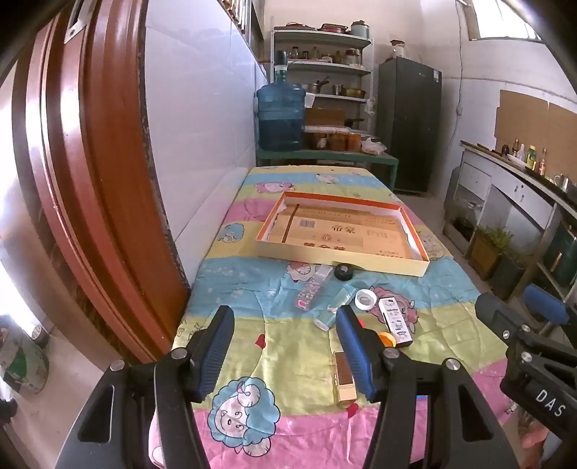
### How far from the camera would you say the brown block at column 344, row 377 is?
1) 20.6 cm 2) 42.5 cm
1)

### Find the distance between the surface at column 168, row 132 and the camera.
1) 23.4 cm 2) 37.2 cm
1)

### Along the viewing direction, how far away is the surface at column 280, row 413?
1) 35.8 cm 2) 17.7 cm
2)

### Please tell me the depth of the surface at column 308, row 190 as seen from the camera.
1) 15.8 cm 2) 31.7 cm 3) 63.8 cm 4) 128.3 cm
3)

### distance from camera to the surface at column 186, row 214?
1) 22.3 cm 2) 31.9 cm 3) 45.5 cm
2)

### Which is nearest the camera out of the surface at column 198, row 235 and the surface at column 308, row 318?
1) the surface at column 308, row 318 2) the surface at column 198, row 235
1)

### please estimate depth for the surface at column 329, row 221
1) 46.1 cm 2) 99.8 cm 3) 216.1 cm
1)

